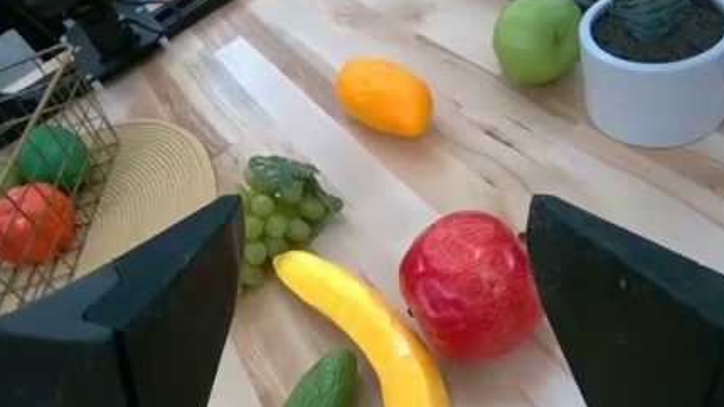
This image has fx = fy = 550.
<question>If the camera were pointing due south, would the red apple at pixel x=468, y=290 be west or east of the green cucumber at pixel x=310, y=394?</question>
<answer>west</answer>
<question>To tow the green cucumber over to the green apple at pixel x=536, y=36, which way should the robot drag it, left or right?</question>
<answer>right</answer>
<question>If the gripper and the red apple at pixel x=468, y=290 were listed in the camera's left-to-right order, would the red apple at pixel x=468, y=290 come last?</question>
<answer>yes</answer>
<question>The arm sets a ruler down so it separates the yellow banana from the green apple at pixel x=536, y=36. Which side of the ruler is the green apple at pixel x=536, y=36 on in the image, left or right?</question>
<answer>right</answer>
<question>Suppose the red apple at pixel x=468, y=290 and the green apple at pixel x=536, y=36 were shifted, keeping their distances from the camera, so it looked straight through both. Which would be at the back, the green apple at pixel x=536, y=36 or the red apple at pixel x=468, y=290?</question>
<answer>the green apple</answer>
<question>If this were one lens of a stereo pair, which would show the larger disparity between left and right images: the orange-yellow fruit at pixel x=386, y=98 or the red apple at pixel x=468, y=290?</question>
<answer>the red apple</answer>
